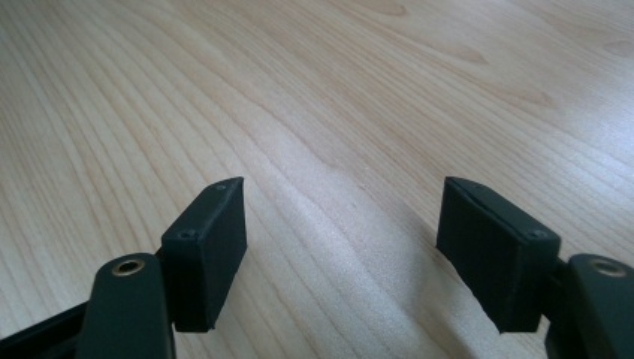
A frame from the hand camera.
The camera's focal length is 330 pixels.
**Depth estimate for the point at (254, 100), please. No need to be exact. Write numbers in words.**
One hundred forty-three millimetres.

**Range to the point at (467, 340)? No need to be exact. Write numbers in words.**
Ninety-five millimetres.

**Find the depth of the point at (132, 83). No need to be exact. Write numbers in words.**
One hundred fifty millimetres.

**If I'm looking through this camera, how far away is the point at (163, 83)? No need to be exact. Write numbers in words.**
One hundred forty-nine millimetres.

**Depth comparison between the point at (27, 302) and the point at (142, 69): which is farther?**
The point at (142, 69).

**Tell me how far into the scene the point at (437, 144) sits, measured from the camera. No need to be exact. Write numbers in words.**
One hundred thirty-one millimetres.

